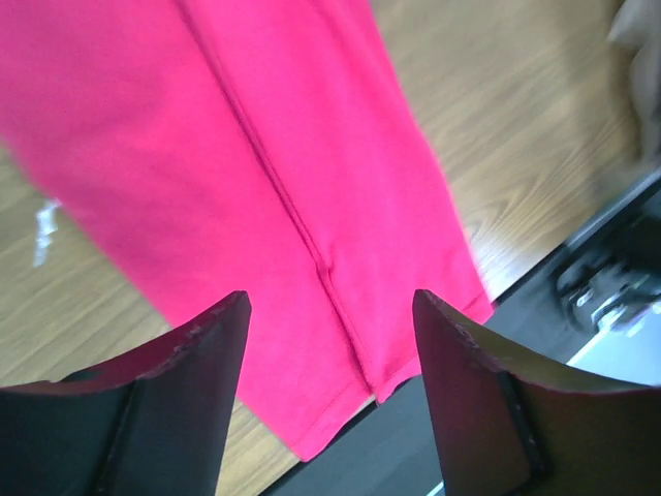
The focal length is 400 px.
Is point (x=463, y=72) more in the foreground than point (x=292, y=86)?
No

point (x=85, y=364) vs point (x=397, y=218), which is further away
Point (x=397, y=218) is farther.

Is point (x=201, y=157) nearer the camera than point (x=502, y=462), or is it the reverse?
Closer: point (x=502, y=462)

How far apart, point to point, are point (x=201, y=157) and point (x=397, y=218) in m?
I get 0.132 m.

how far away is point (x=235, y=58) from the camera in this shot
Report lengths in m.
Its depth is about 0.209 m.

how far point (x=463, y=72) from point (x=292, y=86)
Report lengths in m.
I get 0.126 m.

